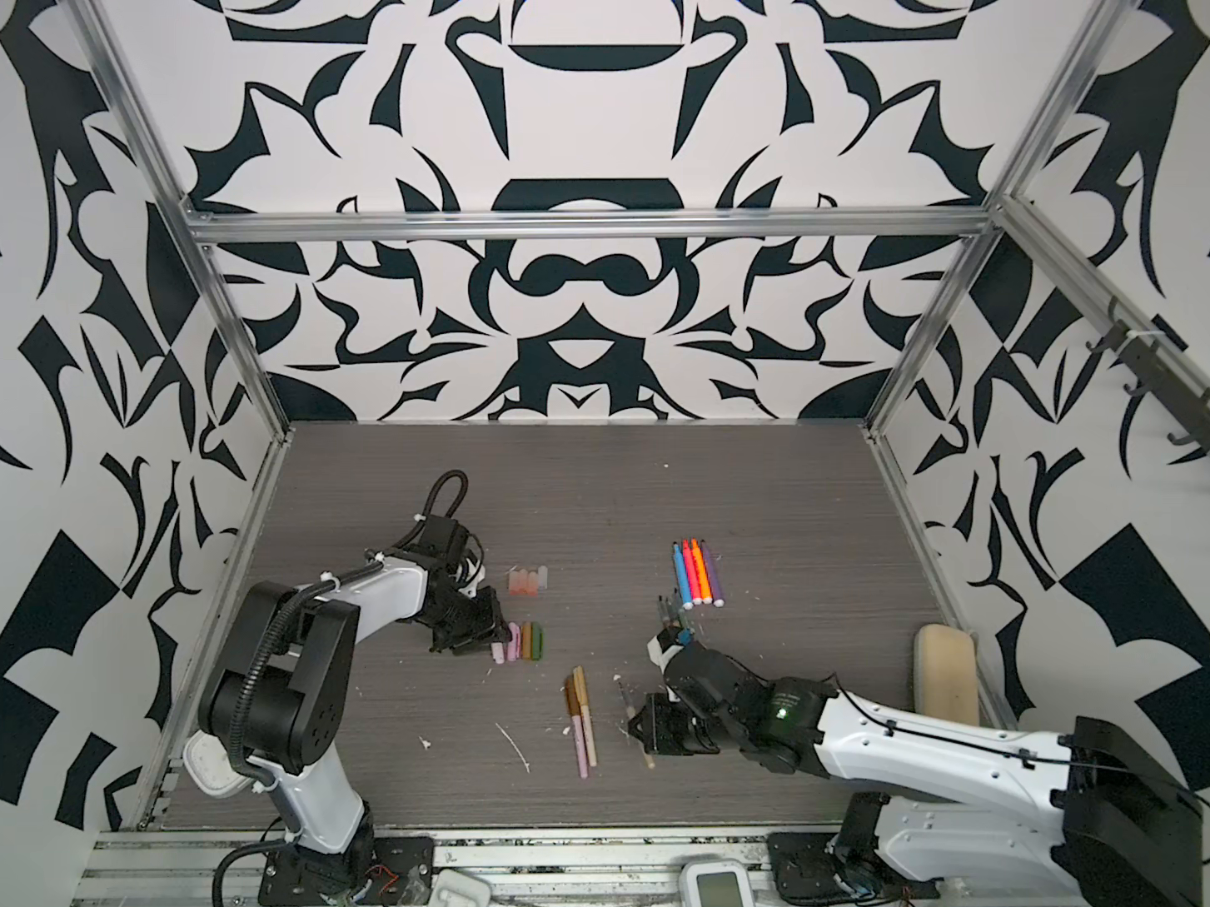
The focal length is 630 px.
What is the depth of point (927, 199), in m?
0.937
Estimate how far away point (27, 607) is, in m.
0.677
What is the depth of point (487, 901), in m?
0.720
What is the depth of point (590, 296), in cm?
106.5
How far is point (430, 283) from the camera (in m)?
1.051
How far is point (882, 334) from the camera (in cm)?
112.9
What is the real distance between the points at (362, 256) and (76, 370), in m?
0.432
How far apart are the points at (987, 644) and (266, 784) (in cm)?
98.5
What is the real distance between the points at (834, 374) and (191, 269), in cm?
112.3
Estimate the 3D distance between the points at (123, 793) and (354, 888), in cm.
38.5
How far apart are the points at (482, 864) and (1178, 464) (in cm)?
90.0
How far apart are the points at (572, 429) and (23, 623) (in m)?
0.871
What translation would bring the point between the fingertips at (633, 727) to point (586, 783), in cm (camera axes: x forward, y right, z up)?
0.7, -6.0, -7.5
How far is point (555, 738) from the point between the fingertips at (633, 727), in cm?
11.3
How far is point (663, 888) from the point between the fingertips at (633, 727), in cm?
17.9
